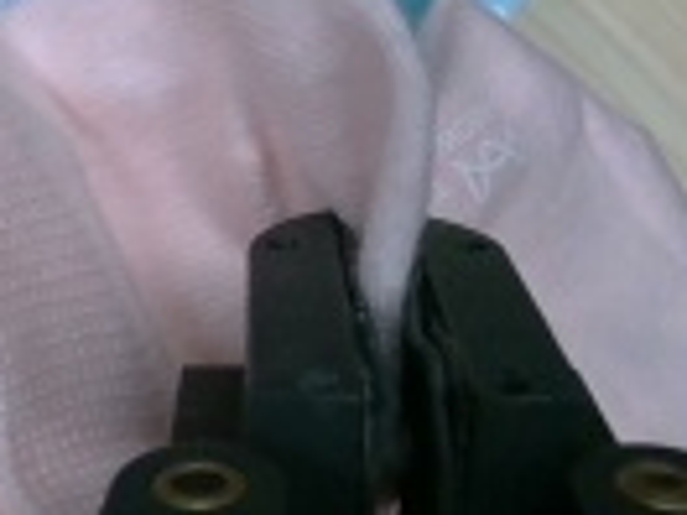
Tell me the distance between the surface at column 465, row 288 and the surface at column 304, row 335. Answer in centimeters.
1.6 centimeters
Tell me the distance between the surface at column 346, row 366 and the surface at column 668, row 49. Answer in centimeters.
29.7 centimeters
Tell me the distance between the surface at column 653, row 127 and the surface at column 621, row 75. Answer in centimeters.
1.8 centimeters
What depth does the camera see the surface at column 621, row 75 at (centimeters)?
34.8 centimeters
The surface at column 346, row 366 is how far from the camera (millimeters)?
81 millimeters
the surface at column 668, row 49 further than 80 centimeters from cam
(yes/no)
No
